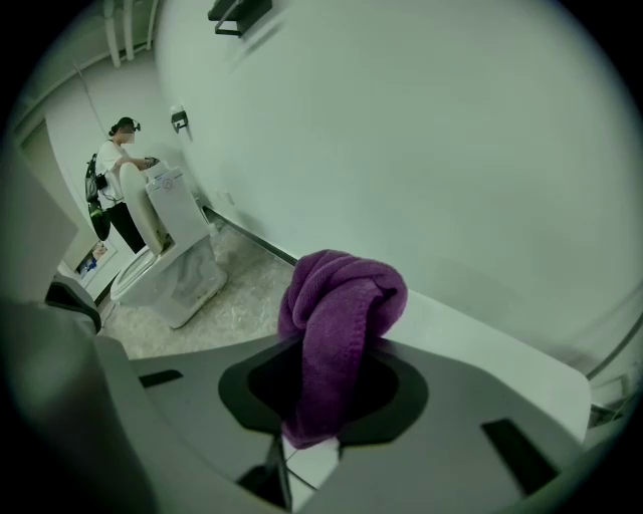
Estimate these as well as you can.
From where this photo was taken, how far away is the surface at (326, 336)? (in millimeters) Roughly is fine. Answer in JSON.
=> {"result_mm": 81}
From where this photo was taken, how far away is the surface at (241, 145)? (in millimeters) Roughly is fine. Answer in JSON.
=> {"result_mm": 511}
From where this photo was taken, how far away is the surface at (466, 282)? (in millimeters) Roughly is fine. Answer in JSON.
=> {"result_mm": 302}
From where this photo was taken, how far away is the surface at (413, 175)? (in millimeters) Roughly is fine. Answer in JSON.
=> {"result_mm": 255}
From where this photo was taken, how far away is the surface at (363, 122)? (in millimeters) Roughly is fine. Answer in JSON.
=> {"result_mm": 243}
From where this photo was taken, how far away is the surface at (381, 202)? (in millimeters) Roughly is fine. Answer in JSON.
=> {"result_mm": 338}
